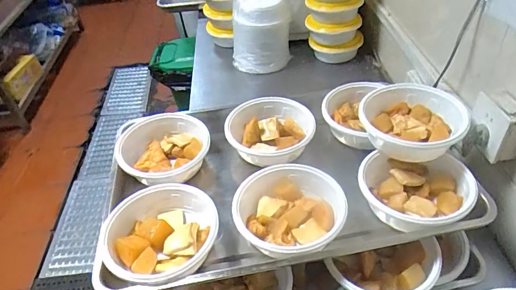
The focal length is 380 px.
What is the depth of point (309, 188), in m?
0.556
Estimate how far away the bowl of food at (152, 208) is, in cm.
57.5
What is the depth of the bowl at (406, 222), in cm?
59.9
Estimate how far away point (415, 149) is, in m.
0.617
